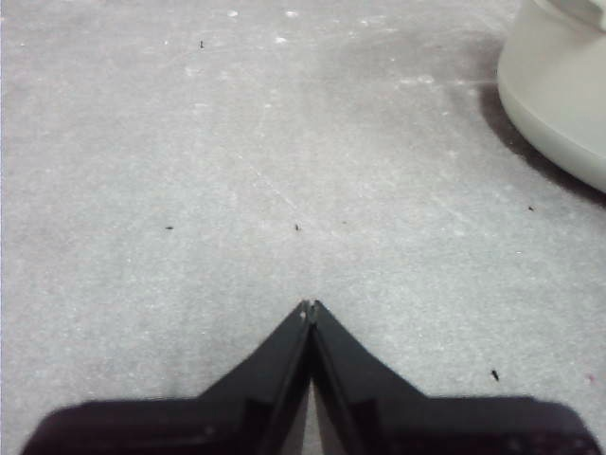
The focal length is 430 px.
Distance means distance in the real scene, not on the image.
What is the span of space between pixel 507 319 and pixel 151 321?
0.171 metres

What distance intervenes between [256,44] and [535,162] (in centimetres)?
27.5

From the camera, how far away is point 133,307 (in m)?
0.208

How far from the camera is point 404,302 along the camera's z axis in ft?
0.709

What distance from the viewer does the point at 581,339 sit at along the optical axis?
0.672 feet

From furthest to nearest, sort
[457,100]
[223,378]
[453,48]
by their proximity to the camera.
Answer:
[453,48]
[457,100]
[223,378]

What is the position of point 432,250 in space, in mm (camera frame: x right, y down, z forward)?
(68, 13, 241)

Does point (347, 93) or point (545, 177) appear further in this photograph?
point (347, 93)

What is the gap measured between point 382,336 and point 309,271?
0.051 meters

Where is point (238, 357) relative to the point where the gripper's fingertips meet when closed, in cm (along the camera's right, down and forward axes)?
(-3.2, 3.1, 5.9)

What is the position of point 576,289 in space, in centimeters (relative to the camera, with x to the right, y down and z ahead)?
(13.9, 3.2, 22.5)

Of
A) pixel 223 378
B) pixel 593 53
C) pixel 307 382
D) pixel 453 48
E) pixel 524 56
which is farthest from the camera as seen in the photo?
pixel 453 48

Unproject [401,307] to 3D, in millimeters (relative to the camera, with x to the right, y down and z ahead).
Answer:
(45, 40, 214)

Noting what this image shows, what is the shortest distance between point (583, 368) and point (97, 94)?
366 millimetres

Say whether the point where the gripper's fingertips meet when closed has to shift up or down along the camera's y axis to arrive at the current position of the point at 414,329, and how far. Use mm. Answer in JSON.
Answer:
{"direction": "down", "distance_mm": 22}

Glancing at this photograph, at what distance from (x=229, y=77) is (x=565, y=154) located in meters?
0.263

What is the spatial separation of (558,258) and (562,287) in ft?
0.068

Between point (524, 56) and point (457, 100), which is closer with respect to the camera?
point (524, 56)

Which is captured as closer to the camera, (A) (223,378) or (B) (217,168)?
(A) (223,378)

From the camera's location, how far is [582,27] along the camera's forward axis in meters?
0.231

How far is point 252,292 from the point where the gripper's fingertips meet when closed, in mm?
89

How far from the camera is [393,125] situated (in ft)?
1.074

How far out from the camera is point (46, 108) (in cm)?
32.4

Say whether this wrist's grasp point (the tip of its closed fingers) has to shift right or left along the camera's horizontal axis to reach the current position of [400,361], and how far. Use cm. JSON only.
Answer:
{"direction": "right", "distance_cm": 4.1}

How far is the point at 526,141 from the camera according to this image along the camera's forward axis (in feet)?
1.045

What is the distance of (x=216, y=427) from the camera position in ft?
0.172

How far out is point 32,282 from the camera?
215 mm
